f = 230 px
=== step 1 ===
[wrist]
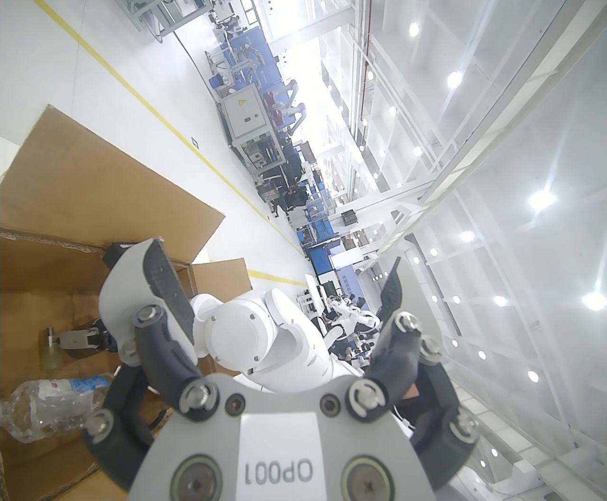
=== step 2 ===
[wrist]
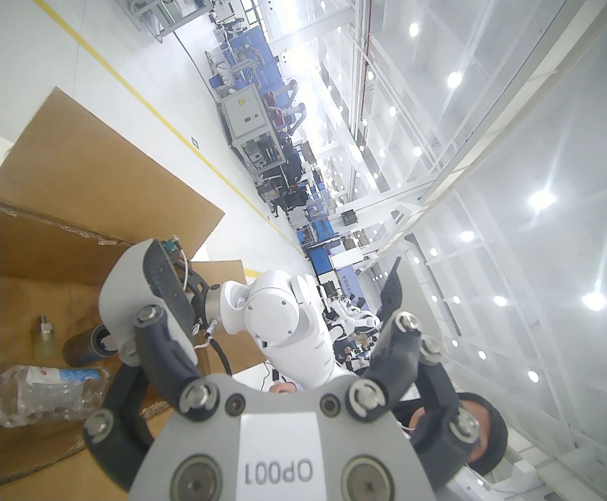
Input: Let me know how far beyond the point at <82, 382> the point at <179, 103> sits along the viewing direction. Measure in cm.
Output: 239cm
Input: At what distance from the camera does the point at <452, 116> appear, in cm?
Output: 495cm
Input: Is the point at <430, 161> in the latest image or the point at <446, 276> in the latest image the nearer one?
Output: the point at <430, 161> in the latest image
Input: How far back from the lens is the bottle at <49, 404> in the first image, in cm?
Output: 25cm
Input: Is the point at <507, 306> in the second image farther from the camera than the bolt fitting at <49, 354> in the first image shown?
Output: yes
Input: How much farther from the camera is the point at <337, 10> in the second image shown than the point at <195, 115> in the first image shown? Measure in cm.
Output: 259cm
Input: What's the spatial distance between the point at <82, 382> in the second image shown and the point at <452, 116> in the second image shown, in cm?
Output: 693cm
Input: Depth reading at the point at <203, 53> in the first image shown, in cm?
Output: 464cm
